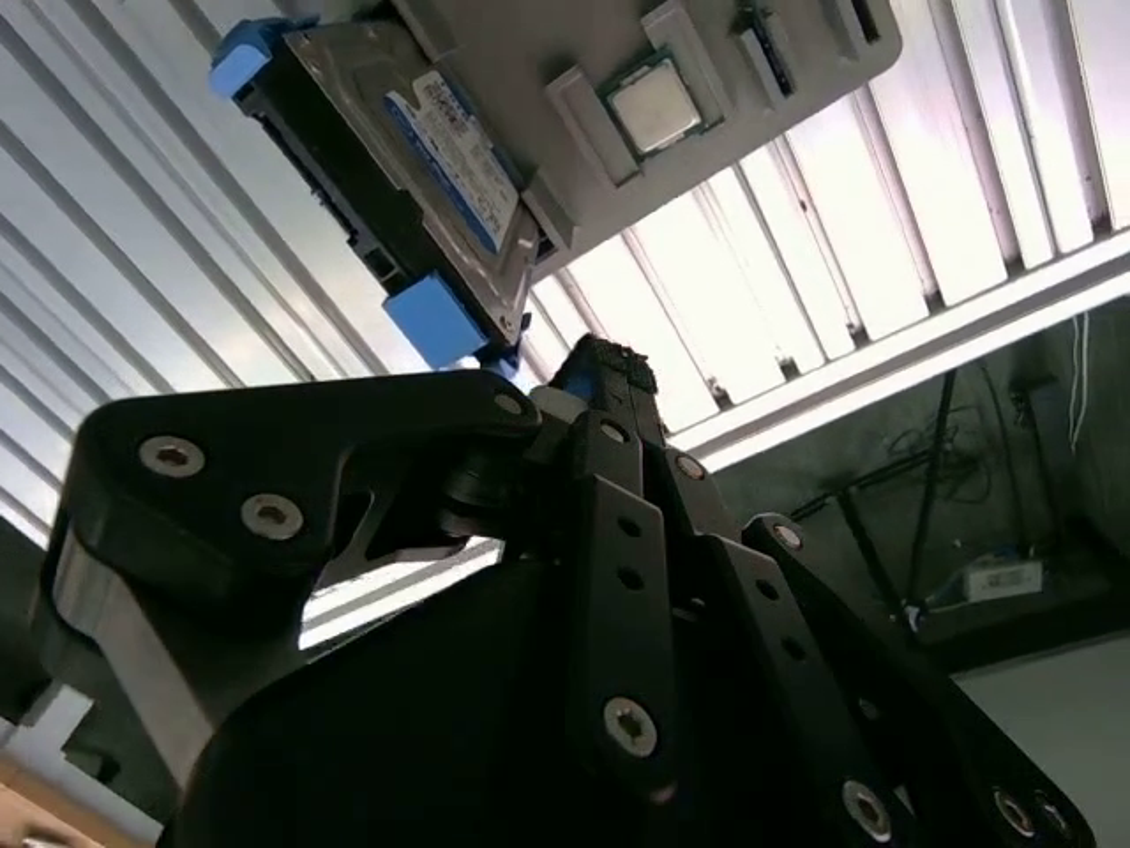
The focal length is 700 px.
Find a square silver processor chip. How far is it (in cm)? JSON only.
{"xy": [654, 105], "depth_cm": 30.3}
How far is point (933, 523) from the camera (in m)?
1.466
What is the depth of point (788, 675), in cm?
7.8
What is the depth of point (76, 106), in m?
0.331
